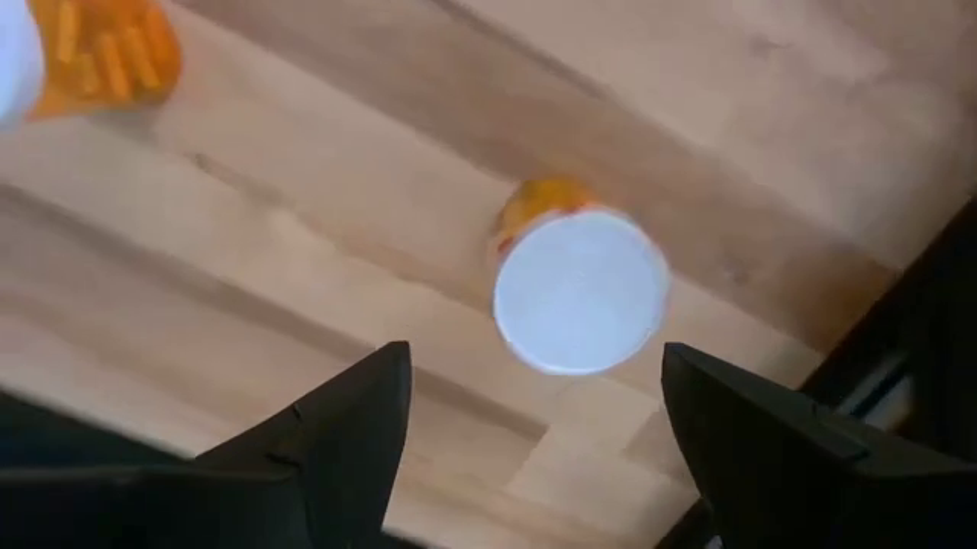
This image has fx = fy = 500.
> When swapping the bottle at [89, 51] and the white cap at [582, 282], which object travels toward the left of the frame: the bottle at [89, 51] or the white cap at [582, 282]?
the white cap
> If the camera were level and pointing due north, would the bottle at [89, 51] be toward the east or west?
west
